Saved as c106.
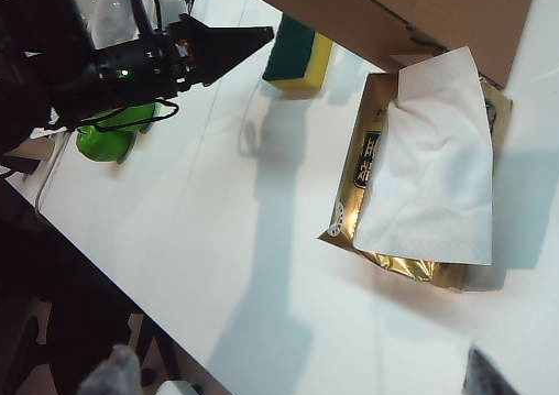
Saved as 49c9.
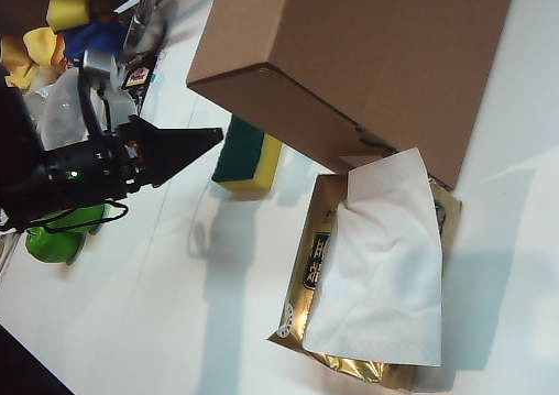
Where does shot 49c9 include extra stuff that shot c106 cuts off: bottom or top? top
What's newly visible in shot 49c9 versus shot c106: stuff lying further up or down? up
